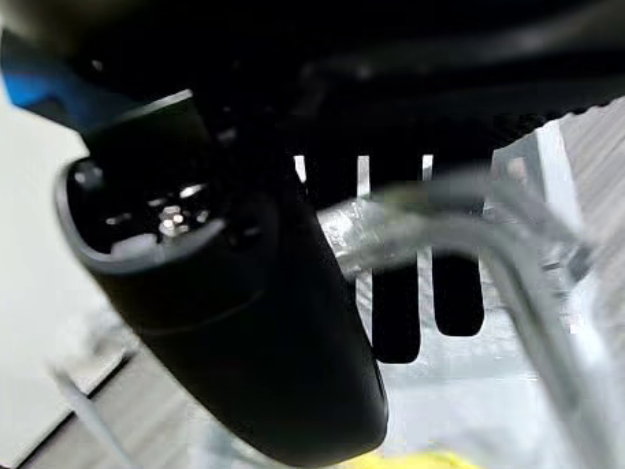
2 inches: is pixel (410, 222) farther than that from the camera?
Answer: yes
1.9 inches: is pixel (267, 447) farther than that from the camera?
Answer: yes
2.6 inches: is pixel (461, 253) farther than that from the camera?
Answer: yes
